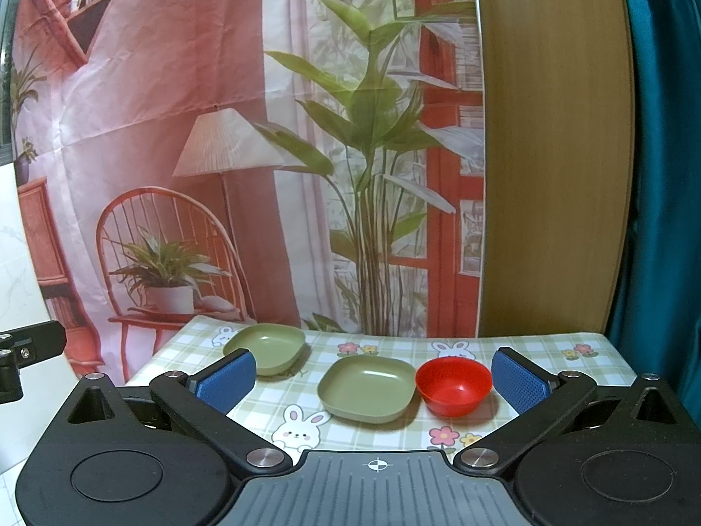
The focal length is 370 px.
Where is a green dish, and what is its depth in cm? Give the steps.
Pixel: (364, 388)
Edges: (320, 380), (413, 396)
Apparent size = √((413 - 320)² + (396 - 380)²) = 94 px
Physical size ≈ 14.8 cm
Depth = focal length · physical size / apparent size = 370 · 14.8 / 94 = 58.3 cm
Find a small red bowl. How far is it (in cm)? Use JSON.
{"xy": [453, 385], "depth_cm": 55.0}
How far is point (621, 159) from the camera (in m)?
0.562
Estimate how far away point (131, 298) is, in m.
0.798
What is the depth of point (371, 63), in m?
0.561
